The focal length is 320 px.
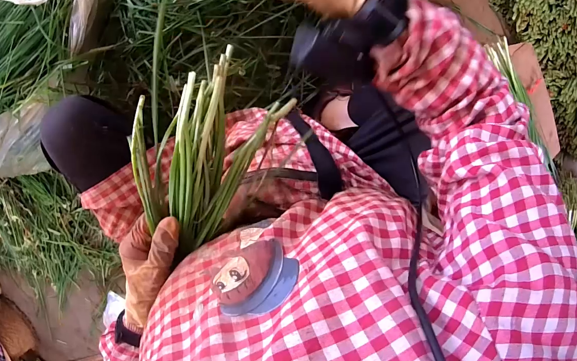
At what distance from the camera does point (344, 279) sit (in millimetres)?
182

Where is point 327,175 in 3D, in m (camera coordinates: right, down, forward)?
(0.043, -0.005, 0.350)

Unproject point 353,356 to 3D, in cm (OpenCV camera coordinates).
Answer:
(3.7, 9.2, 14.7)

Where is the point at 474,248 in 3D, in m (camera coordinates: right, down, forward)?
(0.118, 0.046, 0.172)

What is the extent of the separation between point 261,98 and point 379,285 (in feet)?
1.62

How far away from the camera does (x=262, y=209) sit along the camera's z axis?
0.34 metres

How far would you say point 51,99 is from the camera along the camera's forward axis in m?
0.43

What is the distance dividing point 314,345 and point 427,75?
0.19 meters

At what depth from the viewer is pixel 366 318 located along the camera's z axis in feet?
0.53

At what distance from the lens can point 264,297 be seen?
214 mm

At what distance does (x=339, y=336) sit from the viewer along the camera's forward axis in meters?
0.16

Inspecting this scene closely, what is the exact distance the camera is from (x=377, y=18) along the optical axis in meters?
0.19

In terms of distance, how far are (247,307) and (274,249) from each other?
5.7 cm

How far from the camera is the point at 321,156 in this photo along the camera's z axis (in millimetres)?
367

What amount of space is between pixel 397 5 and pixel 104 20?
28.18 inches

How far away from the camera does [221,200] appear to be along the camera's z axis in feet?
0.92
